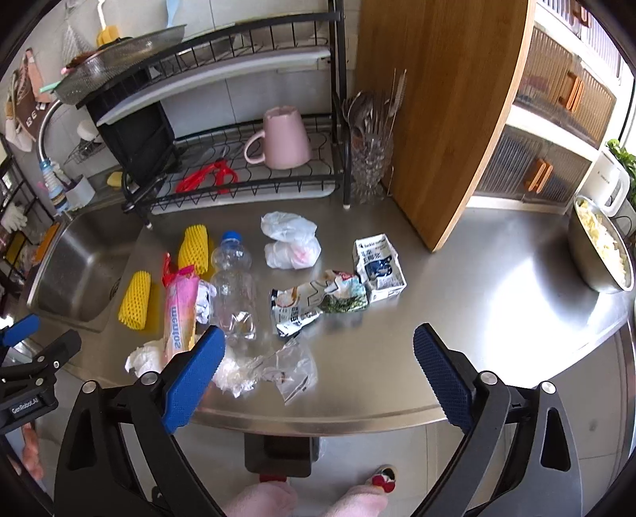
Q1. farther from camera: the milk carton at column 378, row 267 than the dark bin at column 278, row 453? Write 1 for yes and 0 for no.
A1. 0

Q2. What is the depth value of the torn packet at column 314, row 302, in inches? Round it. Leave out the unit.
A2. 12

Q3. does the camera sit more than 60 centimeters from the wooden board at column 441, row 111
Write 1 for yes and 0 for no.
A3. 0

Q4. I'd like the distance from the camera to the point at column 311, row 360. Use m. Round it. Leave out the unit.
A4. 0.27

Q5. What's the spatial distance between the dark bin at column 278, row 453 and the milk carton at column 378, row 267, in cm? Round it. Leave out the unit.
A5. 75

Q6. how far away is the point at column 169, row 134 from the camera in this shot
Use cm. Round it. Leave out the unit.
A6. 45

